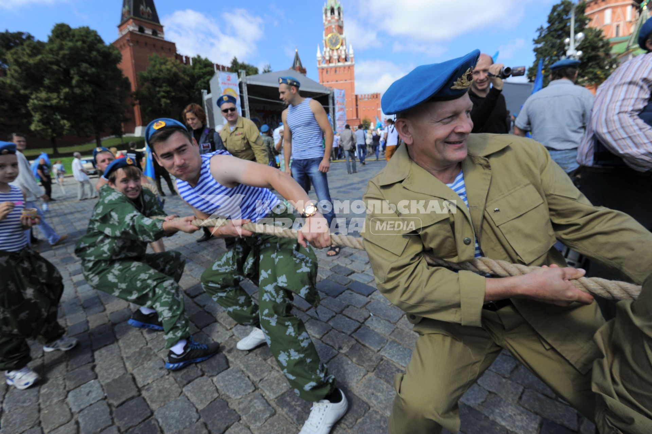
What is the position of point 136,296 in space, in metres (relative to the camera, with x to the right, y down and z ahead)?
(-1.74, 0.73, 2.73)

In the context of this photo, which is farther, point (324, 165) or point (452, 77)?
point (324, 165)

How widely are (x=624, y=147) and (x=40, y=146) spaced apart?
57765 mm

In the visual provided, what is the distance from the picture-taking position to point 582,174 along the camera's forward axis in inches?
105

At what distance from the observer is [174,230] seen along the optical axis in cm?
261

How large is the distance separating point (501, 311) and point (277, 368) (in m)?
1.78

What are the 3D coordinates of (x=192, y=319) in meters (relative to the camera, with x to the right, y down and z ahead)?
(-1.46, 1.12, 3.25)

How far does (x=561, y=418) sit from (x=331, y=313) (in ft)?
6.13

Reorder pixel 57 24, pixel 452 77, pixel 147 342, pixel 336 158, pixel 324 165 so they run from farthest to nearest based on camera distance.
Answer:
1. pixel 57 24
2. pixel 336 158
3. pixel 324 165
4. pixel 147 342
5. pixel 452 77

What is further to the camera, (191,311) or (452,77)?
(191,311)

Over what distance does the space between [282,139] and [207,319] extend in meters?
6.09

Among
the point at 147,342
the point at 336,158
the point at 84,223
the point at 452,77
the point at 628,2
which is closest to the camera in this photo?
the point at 452,77

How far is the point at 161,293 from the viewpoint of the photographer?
8.73ft

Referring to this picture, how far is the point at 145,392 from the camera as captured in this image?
90.7 inches

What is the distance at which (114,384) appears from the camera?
241 centimetres

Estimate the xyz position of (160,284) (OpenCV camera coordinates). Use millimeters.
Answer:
(-1502, 610, 2713)

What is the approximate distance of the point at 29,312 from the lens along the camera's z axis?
2.58 metres

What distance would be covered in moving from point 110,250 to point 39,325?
84 centimetres

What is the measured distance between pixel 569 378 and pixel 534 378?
93 cm

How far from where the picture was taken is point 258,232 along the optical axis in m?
2.11

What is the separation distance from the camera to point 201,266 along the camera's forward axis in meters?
4.58

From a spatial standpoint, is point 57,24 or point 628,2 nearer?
point 57,24

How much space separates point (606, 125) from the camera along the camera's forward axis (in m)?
2.02
